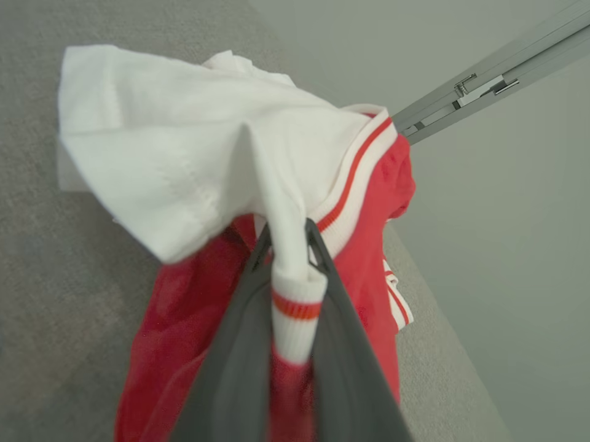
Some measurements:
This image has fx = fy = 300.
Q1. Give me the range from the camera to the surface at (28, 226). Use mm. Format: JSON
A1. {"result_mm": 100}

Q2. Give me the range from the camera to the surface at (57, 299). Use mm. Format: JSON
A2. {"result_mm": 98}

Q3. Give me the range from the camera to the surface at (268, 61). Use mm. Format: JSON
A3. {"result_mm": 254}

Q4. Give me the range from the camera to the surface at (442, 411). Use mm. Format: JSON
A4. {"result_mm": 209}

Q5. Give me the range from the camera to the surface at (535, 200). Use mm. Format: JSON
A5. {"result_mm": 471}

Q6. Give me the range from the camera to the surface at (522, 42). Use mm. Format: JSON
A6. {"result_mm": 390}

